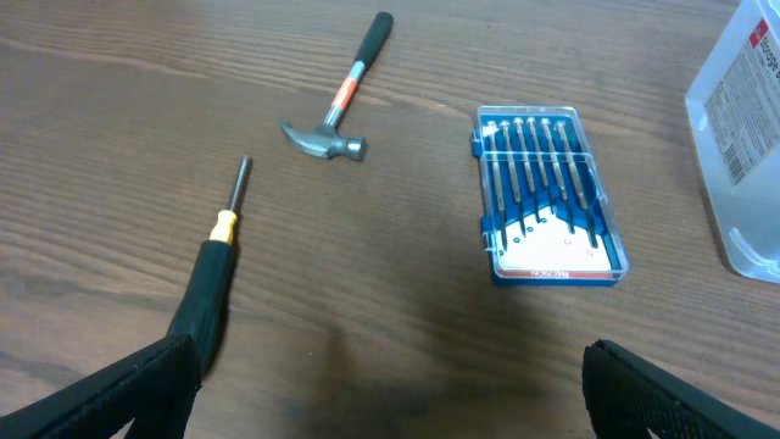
Question: Is the tool tip left of the screwdriver located at (196, 322)? Answer in JSON.
Answer: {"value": false}

Question: Project the fingertip-to-hammer located at (321, 144) vector onto the approach axis: how long is it in cm? Answer in JSON.
Answer: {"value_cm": 19.2}

Question: Please say if the hammer located at (321, 144) is on the left or right of the tool. Answer in JSON.
Answer: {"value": "left"}

Question: How far must I push the gripper forward so the fingertips line up with the screwdriver located at (196, 322) in cm? Answer in JSON.
Answer: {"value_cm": 8.0}

